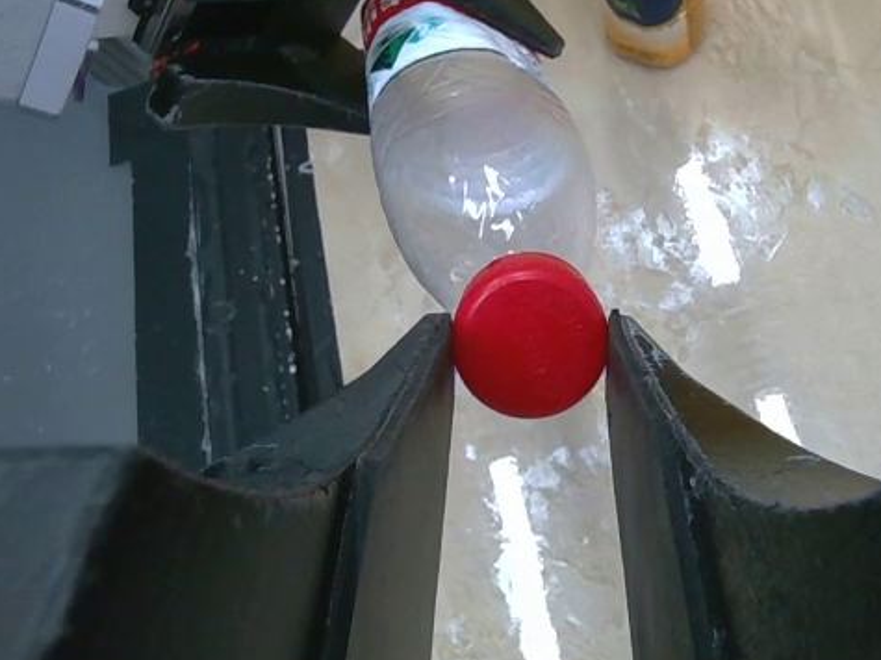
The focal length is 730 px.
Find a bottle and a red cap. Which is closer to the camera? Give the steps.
Bottle: at (483, 175), depth ≈ 18.8 cm
Red cap: at (529, 325), depth ≈ 13.9 cm
Compare the depths: 13.9 < 18.8
Closer: red cap
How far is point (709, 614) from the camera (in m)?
0.065
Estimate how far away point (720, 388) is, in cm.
41.0
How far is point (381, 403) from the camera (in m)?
0.095
